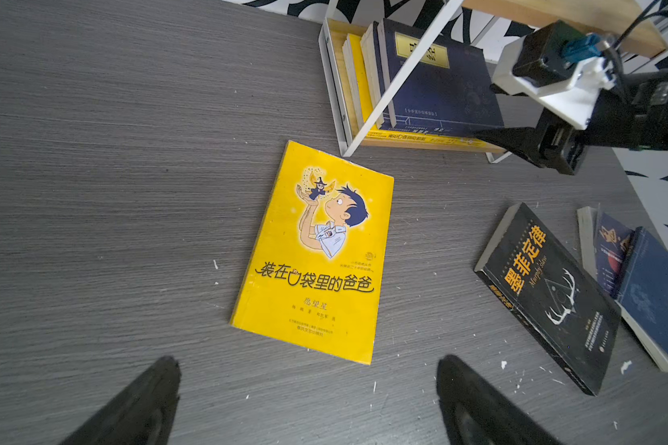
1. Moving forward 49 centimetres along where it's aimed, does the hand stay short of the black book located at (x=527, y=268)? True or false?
False
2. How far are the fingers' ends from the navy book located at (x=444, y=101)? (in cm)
About 38.1 centimetres.
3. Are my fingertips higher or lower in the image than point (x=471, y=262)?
In the image, the fingertips appear lower than point (x=471, y=262).
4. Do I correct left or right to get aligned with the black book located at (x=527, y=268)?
My answer: right.
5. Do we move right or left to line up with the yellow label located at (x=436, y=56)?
From what I can see, right.
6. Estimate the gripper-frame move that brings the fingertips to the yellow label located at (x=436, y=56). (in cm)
Move the gripper 18.5 centimetres right, 10.9 centimetres up and 36.3 centimetres forward.
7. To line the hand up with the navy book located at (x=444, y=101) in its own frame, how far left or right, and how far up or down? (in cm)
In the gripper's frame, pointing the fingers straight at the navy book located at (x=444, y=101) calls for a shift of 19.0 centimetres right and 5.7 centimetres up.
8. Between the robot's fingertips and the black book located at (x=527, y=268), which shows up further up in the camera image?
The black book located at (x=527, y=268) is further up in the camera image.
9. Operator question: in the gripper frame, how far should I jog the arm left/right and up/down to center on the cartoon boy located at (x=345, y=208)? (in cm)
The alignment correction needed for the cartoon boy located at (x=345, y=208) in the gripper's frame is 5.1 centimetres right and 4.7 centimetres down.
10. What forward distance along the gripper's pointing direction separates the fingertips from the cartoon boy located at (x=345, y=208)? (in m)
Approximately 0.235 metres.
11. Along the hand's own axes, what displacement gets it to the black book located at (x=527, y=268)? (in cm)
Using the gripper's own axes, the move from the fingertips to the black book located at (x=527, y=268) is 31.9 centimetres right, 14.4 centimetres down and 24.9 centimetres forward.
